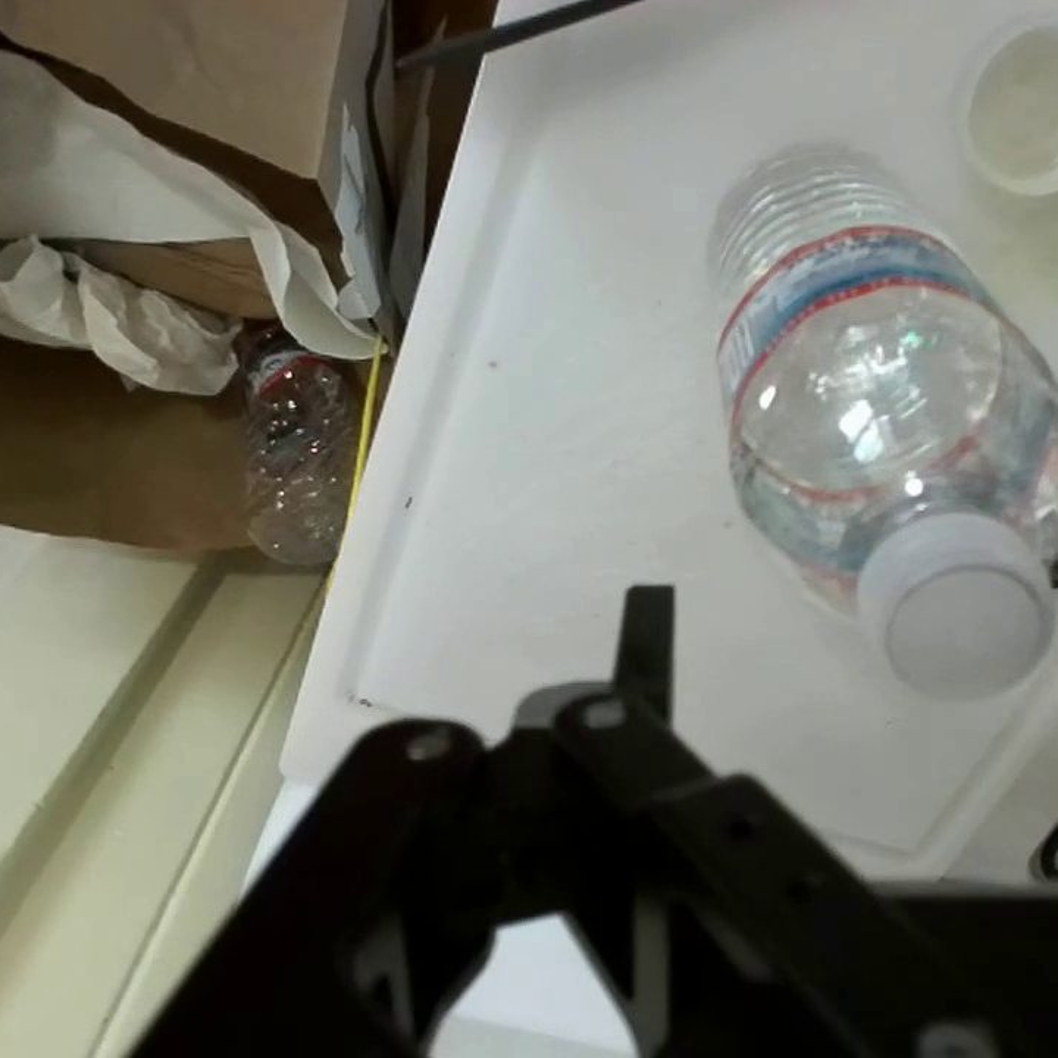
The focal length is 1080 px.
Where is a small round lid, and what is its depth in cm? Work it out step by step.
Position in the image: (949, 585)
Edge pixels: (906, 526), (1014, 682)
Size in the image = √((1014 − 906)² + (682 − 526)²) = 190 px
Actual size ≈ 2.9 cm
Distance from the camera = focal length × actual size / size in the image = 1080 × 2.9 / 190 = 16.5 cm
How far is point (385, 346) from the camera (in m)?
0.518
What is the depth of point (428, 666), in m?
0.411
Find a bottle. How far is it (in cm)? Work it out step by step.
Position in the image: (898, 423)
Edge pixels: (760, 529), (1010, 322)
Size in the image = √((1010 − 760)² + (529 − 322)²) = 325 px
Actual size ≈ 5.8 cm
Distance from the camera = focal length × actual size / size in the image = 1080 × 5.8 / 325 = 19.3 cm
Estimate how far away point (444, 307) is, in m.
0.338
